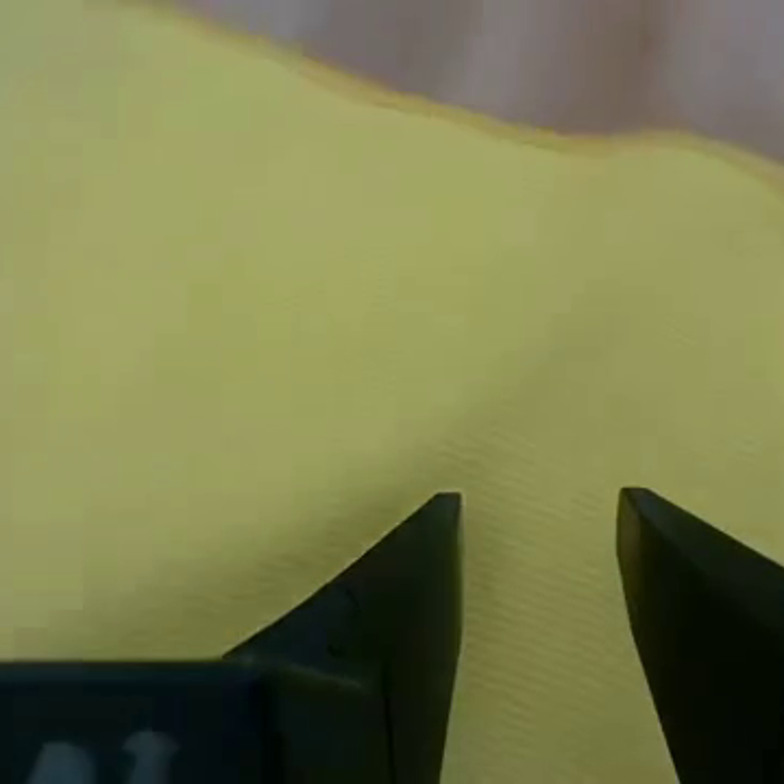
To reach the yellow towel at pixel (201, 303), how far do I go left or right, up or down, forward or back? A rough figure will do. -> 0.07 meters left, 0.02 meters up, 0.04 meters forward
